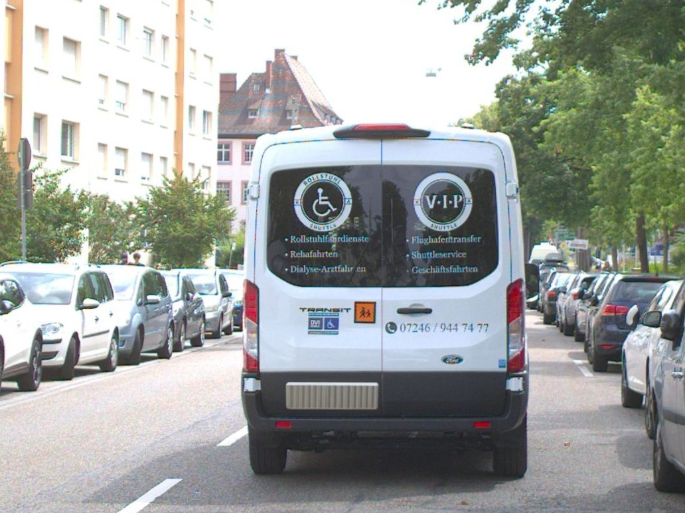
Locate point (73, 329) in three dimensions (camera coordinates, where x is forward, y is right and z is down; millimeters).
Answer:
(31878, -3773, 1013)

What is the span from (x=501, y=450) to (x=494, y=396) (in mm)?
1267

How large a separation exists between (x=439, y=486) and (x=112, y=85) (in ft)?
212

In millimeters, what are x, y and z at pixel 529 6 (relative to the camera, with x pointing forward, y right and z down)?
(51252, 4203, -5599)

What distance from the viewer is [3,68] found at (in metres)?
66.3

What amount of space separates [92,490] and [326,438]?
169 centimetres

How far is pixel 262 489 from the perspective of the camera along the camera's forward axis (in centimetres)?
1541

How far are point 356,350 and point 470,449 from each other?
1481 mm

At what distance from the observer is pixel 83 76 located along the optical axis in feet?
247

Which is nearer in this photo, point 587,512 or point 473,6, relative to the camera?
point 587,512

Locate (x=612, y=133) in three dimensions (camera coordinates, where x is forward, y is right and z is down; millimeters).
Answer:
(78251, 9295, -4201)

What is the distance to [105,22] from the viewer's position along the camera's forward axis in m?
78.4

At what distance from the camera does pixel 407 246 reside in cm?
1492

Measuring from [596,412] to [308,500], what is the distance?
31.2ft

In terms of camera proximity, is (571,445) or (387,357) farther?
(571,445)

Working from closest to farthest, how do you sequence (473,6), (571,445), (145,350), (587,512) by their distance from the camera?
(587,512) < (571,445) < (145,350) < (473,6)

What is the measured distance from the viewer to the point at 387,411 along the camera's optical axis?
15.0 metres

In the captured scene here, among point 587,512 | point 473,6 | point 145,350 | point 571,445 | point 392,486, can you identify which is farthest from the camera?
point 473,6

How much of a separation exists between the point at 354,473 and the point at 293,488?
109cm

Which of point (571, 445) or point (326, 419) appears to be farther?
point (571, 445)

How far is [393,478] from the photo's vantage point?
16108 millimetres

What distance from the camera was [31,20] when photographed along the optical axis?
2777 inches

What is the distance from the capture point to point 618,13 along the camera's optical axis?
51970 millimetres
